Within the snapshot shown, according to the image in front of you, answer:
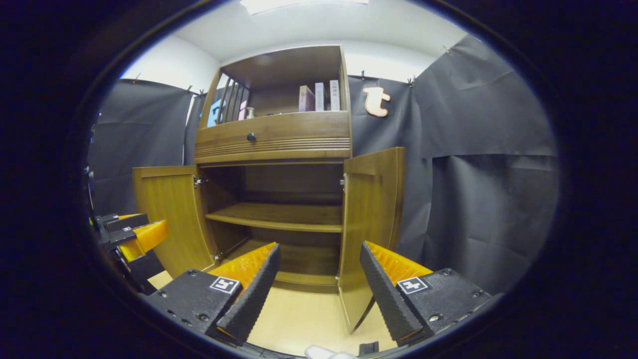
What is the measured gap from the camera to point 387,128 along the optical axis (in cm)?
95.0

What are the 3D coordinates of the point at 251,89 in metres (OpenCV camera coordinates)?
(-0.463, -0.706, 0.810)

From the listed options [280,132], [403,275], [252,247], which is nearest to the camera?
[403,275]

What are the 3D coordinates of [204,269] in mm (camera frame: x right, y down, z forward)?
(-481, 404, 420)

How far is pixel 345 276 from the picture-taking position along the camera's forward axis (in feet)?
1.204

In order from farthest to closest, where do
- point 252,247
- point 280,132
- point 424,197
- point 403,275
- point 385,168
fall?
point 424,197 > point 252,247 > point 280,132 > point 385,168 > point 403,275

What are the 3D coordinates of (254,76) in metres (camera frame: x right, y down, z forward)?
(-0.379, -0.695, 0.652)

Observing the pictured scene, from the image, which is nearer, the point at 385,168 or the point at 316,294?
the point at 385,168

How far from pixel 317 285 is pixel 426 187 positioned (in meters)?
0.945

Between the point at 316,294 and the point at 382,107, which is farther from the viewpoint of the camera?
the point at 382,107

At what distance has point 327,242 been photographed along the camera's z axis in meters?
0.820

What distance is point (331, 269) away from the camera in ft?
1.945

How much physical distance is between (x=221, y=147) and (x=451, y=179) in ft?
3.573

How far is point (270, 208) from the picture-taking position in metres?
0.657

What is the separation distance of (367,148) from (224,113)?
892mm

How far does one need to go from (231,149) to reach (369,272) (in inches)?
20.24

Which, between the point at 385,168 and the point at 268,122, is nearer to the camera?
the point at 385,168

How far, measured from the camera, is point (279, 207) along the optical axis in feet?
2.182

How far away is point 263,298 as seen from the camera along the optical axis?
77mm

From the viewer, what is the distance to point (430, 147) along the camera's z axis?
820mm

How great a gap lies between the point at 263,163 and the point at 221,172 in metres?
0.350

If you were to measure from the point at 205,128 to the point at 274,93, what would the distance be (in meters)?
0.568

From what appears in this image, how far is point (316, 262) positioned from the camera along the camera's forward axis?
64.9 cm
